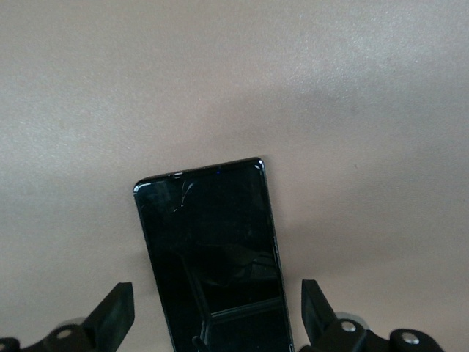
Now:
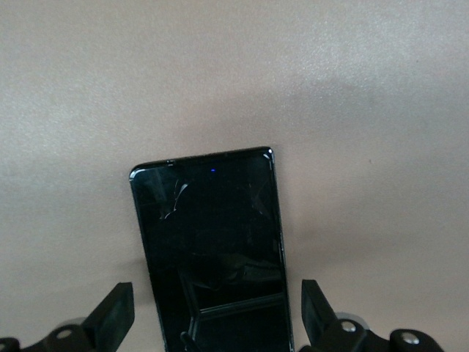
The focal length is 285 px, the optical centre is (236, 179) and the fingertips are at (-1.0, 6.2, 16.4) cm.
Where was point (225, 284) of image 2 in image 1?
[232, 282]
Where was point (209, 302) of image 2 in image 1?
[219, 306]
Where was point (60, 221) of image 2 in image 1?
[72, 234]
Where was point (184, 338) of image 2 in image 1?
[196, 342]
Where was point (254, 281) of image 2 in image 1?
[260, 279]
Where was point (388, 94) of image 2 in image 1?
[369, 103]
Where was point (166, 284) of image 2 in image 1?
[172, 288]
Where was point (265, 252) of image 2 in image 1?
[263, 253]
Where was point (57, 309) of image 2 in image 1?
[63, 309]
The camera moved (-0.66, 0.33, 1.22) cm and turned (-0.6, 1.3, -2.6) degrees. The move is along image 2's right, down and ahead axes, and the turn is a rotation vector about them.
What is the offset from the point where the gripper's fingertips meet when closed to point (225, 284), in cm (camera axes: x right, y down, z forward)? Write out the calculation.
Same point in image 1: (232, 282)
Lens distortion: small
With the camera's turn undone = (232, 282) rotated by (0.6, -1.3, 2.6) degrees = (221, 278)
Disparity in y = 278 - 284 = -6 px, too small to triangulate
Depth by eye ~ 15.0 cm
Right of the camera = (x - centre x) * depth / focal length = (225 - 236) * 15.0 / 285 = -0.6 cm
Down from the camera = (y - centre y) * depth / focal length = (284 - 179) * 15.0 / 285 = 5.5 cm
From the fingertips = (right, down, depth) - fingertips = (-0.6, 5.5, 15.0) - (-1.0, 6.2, 16.4) = (0.4, -0.7, -1.4) cm
Between the fingers? yes
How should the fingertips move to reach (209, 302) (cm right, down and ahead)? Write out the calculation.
Same point in image 1: (219, 306)
Lens distortion: small
With the camera's turn undone = (219, 306) rotated by (0.6, -1.3, 2.6) degrees = (207, 302)
Disparity in x = 207 - 209 = -2 px, too small to triangulate
Depth by eye ~ 15.1 cm
Right of the camera = (x - centre x) * depth / focal length = (209 - 236) * 15.1 / 285 = -1.4 cm
Down from the camera = (y - centre y) * depth / focal length = (302 - 179) * 15.1 / 285 = 6.5 cm
From the fingertips = (right, down, depth) - fingertips = (-1.4, 6.5, 15.1) - (-1.0, 6.2, 16.4) = (-0.4, 0.3, -1.3) cm
Between the fingers? yes
